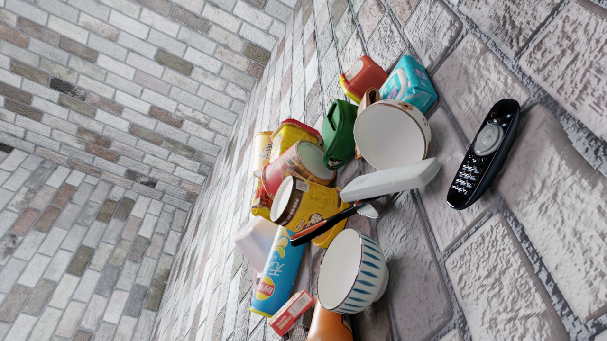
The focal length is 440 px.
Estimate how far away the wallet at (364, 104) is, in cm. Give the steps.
Edge pixels: (375, 88), (355, 158)
Actual size: about 12.7 cm
Size in the image = sqrt((375 - 355)^2 + (158 - 88)^2) = 73 px
Depth = focal length * actual size / size in the image = 440 * 12.7 / 73 = 76.5 cm
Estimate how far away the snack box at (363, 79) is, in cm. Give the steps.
Edge pixels: (346, 95), (379, 65)
Actual size: about 8.9 cm
Size in the image = sqrt((379 - 346)^2 + (95 - 65)^2) = 45 px
Depth = focal length * actual size / size in the image = 440 * 8.9 / 45 = 87.0 cm
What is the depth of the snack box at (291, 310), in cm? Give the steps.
Edge pixels: (273, 329), (310, 294)
Actual size: about 8.5 cm
Size in the image = sqrt((310 - 273)^2 + (329 - 294)^2) = 51 px
Depth = focal length * actual size / size in the image = 440 * 8.5 / 51 = 73.3 cm
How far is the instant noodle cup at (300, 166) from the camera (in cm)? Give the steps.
Edge pixels: (263, 187), (335, 171)
Actual size: about 15.7 cm
Size in the image = sqrt((335 - 263)^2 + (187 - 171)^2) = 74 px
Depth = focal length * actual size / size in the image = 440 * 15.7 / 74 = 93.4 cm
